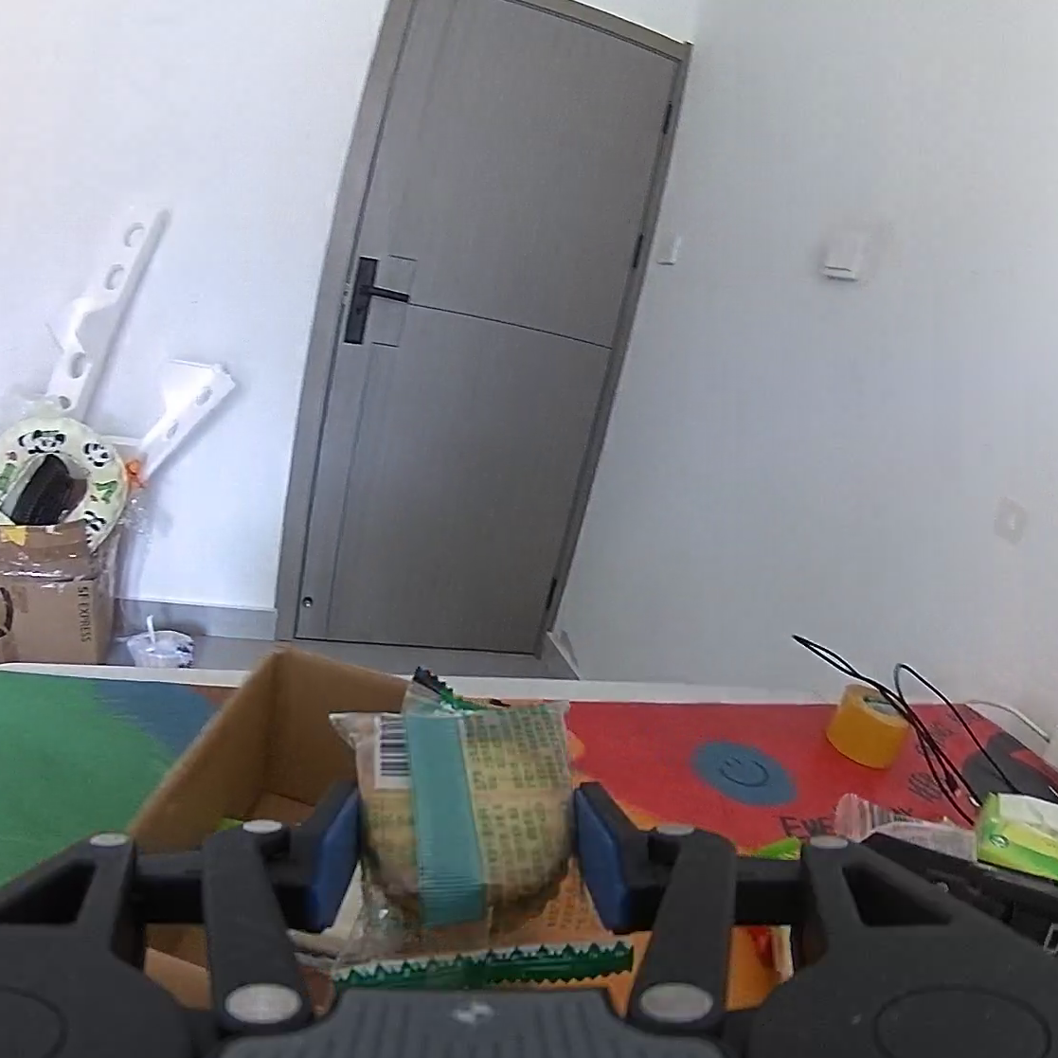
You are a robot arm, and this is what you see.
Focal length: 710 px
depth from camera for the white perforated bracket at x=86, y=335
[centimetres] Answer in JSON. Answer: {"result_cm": 142.8}
